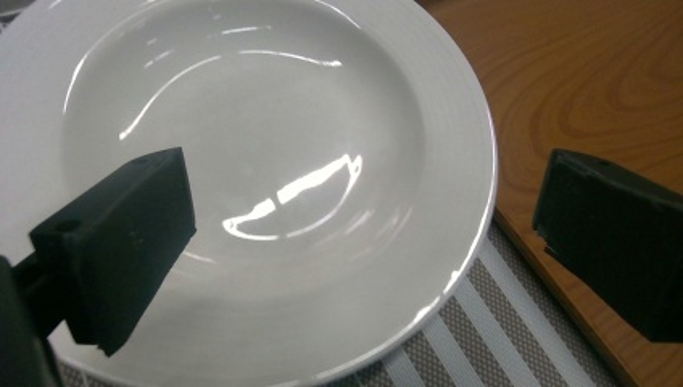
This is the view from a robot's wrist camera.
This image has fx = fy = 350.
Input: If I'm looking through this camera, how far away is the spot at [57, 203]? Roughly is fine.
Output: The camera is separated from the spot at [57, 203] by 13cm.
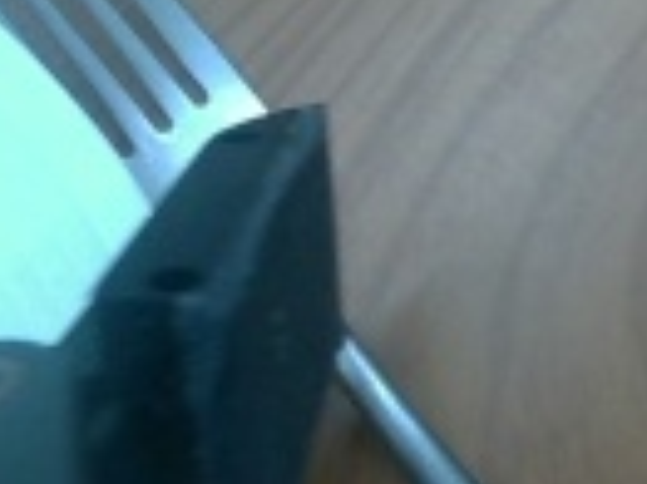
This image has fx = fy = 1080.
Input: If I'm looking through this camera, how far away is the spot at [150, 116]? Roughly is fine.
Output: The camera is separated from the spot at [150, 116] by 15cm.
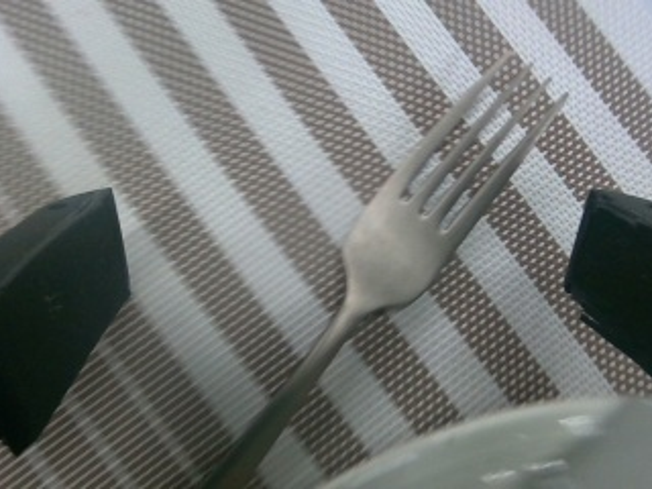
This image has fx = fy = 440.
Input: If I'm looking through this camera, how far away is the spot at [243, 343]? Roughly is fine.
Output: The camera is separated from the spot at [243, 343] by 10cm.
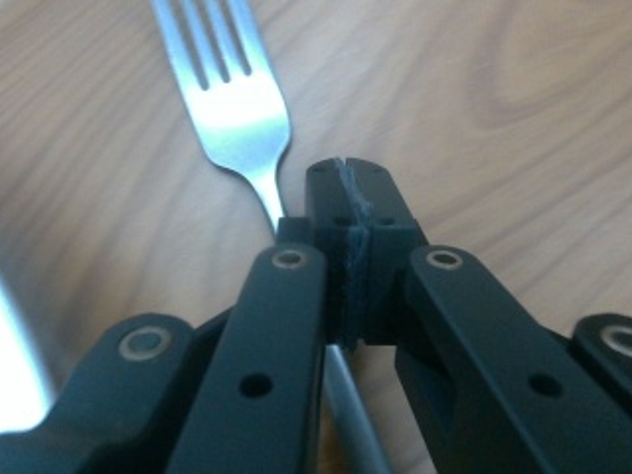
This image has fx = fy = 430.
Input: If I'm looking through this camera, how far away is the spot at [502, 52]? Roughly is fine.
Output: The camera is separated from the spot at [502, 52] by 12cm.
